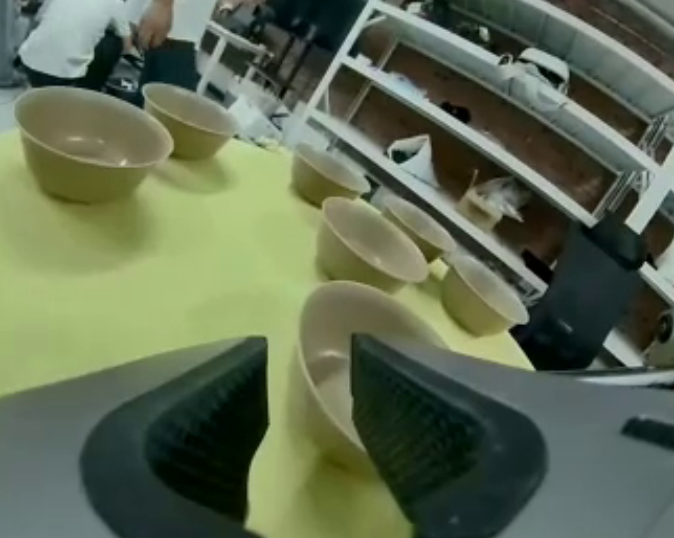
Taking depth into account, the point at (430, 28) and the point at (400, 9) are 274 mm apart.
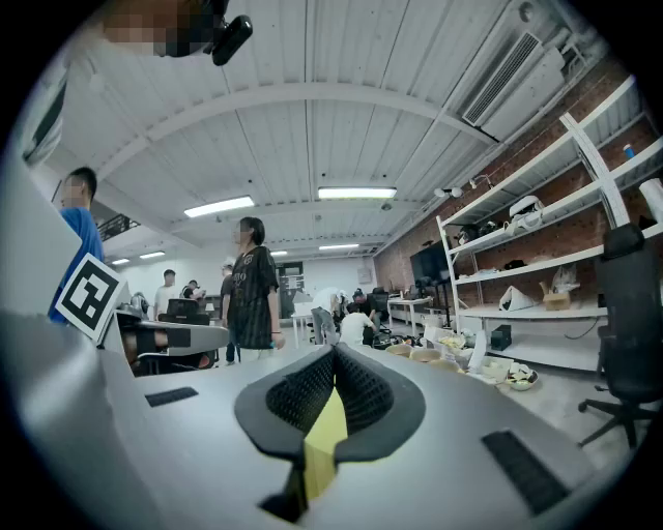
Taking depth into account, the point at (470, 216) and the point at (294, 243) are 4498 mm apart.
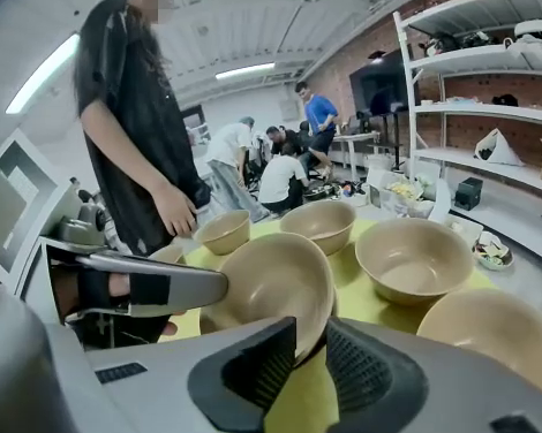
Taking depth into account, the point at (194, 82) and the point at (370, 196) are 4395 mm apart.
